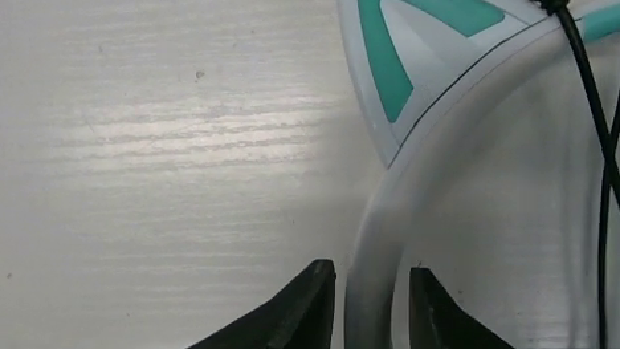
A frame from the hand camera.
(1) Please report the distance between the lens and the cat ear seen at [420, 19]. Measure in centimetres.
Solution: 12.4
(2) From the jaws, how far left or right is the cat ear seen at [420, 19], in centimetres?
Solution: 1.3 right
